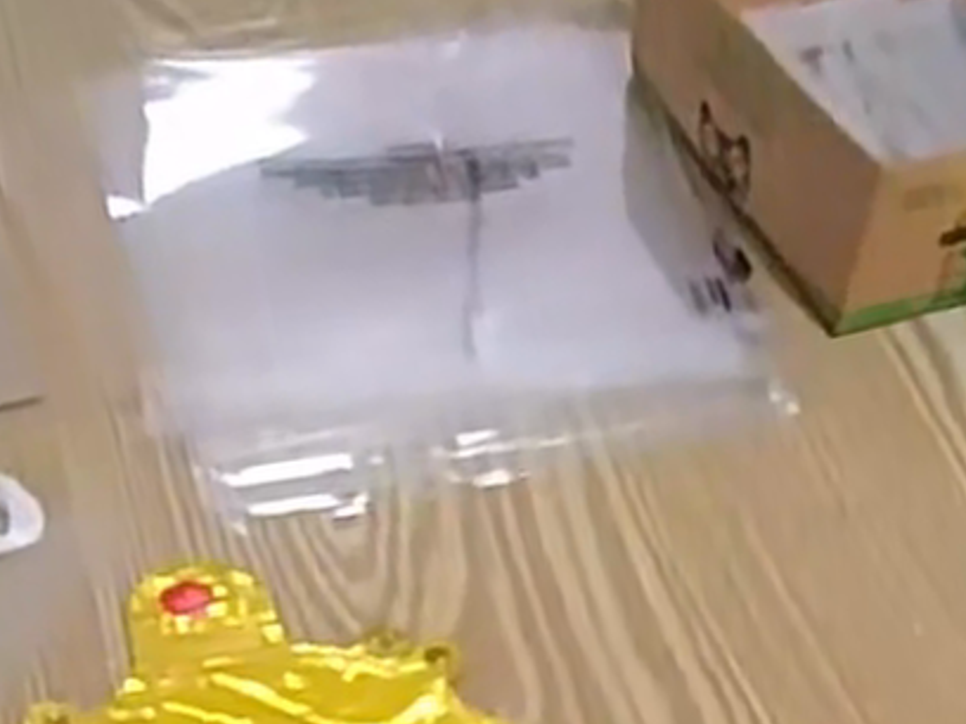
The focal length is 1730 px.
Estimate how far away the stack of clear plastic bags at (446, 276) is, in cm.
60.9
